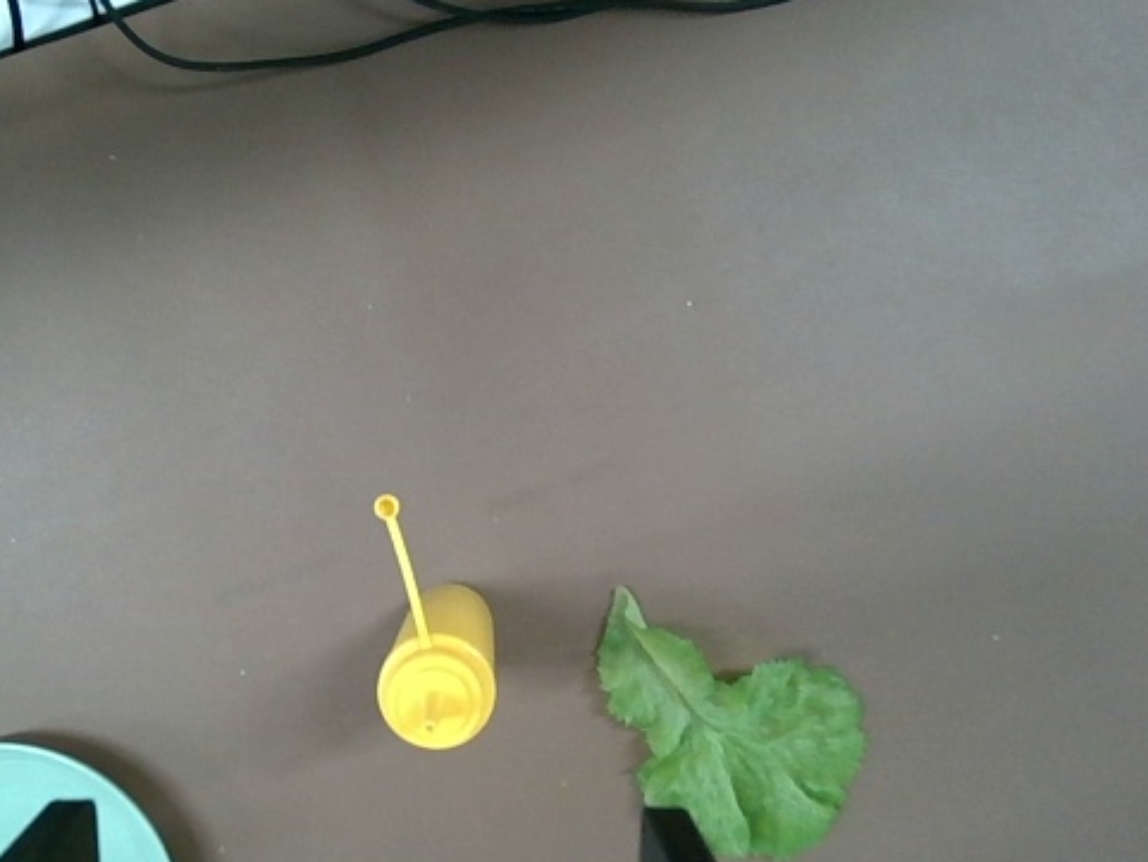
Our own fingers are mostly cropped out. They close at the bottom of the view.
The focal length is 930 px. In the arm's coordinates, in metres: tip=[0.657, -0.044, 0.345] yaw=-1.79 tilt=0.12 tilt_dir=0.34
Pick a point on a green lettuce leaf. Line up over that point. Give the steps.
Green lettuce leaf: pixel (757, 750)
Going straight down, the gripper lands at: (443, 626)
Error right in the image ≈ 0.161 m
Error up in the image ≈ -0.085 m
Image right, in the arm's axes = (cos(yaw), sin(yaw)) = (cos(-1.79), sin(-1.79)) = (-0.217, -0.976)
Image up, in the arm's axes = (-sin(yaw), cos(yaw)) = (0.976, -0.217)
Move = error right · image right + error up · image up = 0.161 · (-0.217, -0.976) + (-0.085) · (0.976, -0.217) = (-0.118, -0.139) m
Goal = tip + move = (0.657, -0.044) + (-0.118, -0.139) = (0.539, -0.183) m
Distance to move = √((-0.118)² + (-0.139)²) = 0.182 m
Lined up before the move (within 0.02 m)? 0.182 ≥ 0.02, so no
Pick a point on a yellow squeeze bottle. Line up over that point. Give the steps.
Yellow squeeze bottle: pixel (440, 667)
Going straight down, the gripper lands at: (443, 626)
Error right in the image ≈ 0.000 m
Error up in the image ≈ -0.011 m
Image right, in the arm's axes = (cos(yaw), sin(yaw)) = (cos(-1.79), sin(-1.79)) = (-0.217, -0.976)
Image up, in the arm's axes = (-sin(yaw), cos(yaw)) = (0.976, -0.217)
Move = error right · image right + error up · image up = 0.000 · (-0.217, -0.976) + (-0.011) · (0.976, -0.217) = (-0.011, 0.002) m
Goal = tip + move = (0.657, -0.044) + (-0.011, 0.002) = (0.646, -0.042) m
Distance to move = √((-0.011)² + 0.002²) = 0.011 m
Lined up before the move (within 0.02 m)? 0.011 < 0.02, so yes
